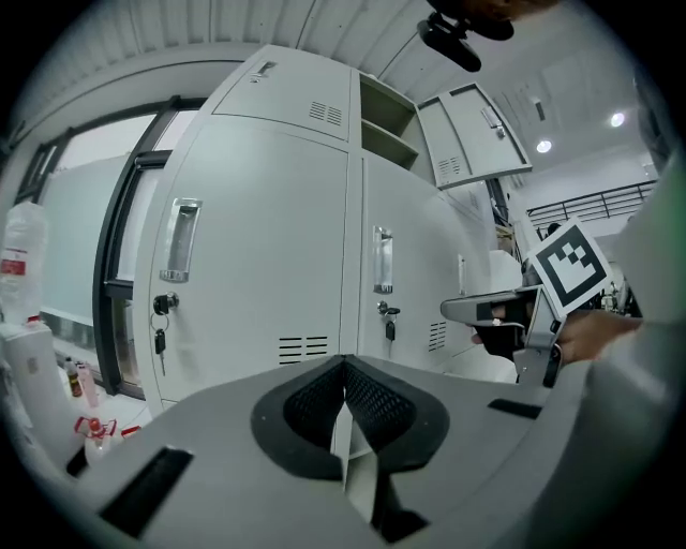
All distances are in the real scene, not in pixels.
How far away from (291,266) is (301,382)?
0.158m

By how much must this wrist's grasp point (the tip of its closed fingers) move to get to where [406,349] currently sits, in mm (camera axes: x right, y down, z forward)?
(113, 83, 166)

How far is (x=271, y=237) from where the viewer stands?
0.656 feet

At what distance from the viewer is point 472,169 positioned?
0.307 metres

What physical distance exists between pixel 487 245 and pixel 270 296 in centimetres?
73.2

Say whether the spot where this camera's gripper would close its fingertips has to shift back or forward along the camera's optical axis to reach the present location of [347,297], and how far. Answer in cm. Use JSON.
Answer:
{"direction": "forward", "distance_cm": 12.9}

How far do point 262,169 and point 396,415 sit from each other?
11.63 inches

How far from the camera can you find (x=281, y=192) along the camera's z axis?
0.682 feet

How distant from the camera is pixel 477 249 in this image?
17.70 inches

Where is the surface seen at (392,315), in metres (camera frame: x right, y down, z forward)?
(0.087, 0.067, 0.266)

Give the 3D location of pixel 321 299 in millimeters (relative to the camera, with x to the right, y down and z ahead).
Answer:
(-29, 32, 222)

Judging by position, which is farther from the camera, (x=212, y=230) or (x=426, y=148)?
(x=426, y=148)

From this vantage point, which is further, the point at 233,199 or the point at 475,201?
the point at 475,201

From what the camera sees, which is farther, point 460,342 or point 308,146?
point 460,342

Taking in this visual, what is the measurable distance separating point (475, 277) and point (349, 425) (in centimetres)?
52.1

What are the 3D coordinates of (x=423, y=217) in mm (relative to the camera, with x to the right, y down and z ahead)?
(183, -133, 328)

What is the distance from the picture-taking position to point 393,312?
0.226 meters

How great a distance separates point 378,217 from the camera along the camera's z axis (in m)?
0.273

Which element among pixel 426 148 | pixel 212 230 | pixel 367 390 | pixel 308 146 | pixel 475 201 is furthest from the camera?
pixel 475 201

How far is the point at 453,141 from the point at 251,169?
1.804 ft

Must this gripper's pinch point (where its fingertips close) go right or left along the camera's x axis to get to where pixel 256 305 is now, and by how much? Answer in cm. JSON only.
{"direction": "left", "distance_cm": 11.4}

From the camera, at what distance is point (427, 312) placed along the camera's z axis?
0.307 metres

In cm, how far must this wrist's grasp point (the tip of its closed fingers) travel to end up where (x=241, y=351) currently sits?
15.3

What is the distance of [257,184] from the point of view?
0.194 metres

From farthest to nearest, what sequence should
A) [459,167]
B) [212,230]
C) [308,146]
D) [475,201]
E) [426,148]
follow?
1. [475,201]
2. [426,148]
3. [459,167]
4. [308,146]
5. [212,230]

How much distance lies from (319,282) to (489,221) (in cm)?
115.0

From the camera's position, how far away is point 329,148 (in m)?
0.245
